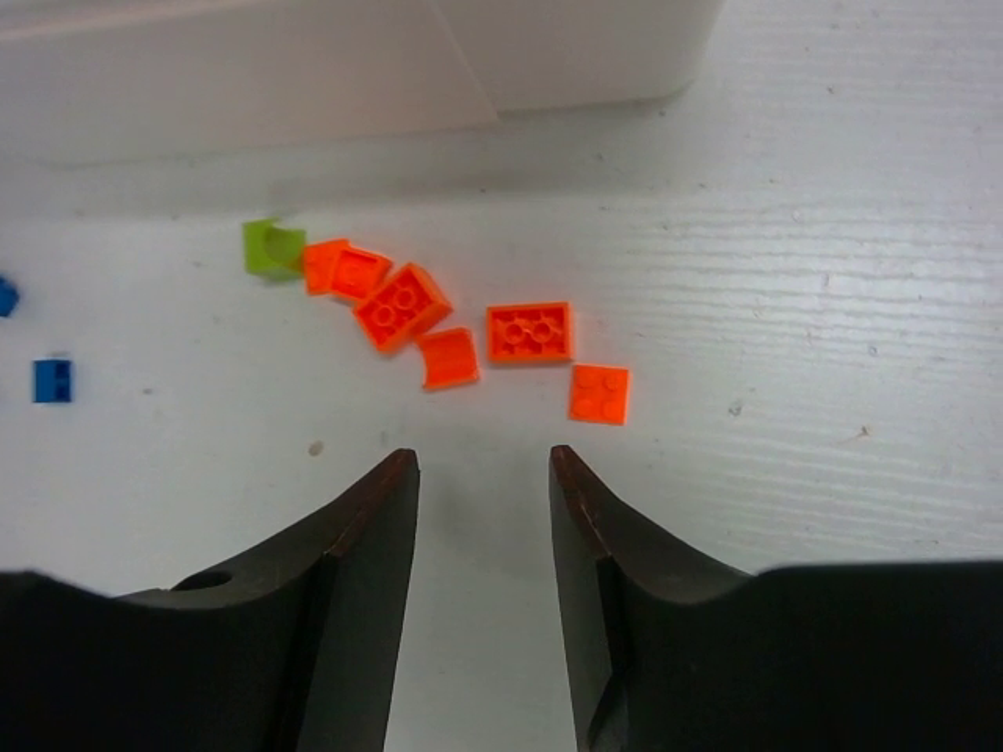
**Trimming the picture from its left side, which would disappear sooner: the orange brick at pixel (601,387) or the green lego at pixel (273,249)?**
the green lego

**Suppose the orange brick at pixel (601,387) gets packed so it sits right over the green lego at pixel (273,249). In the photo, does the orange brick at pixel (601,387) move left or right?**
left

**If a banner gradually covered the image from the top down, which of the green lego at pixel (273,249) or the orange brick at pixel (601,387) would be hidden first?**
the green lego

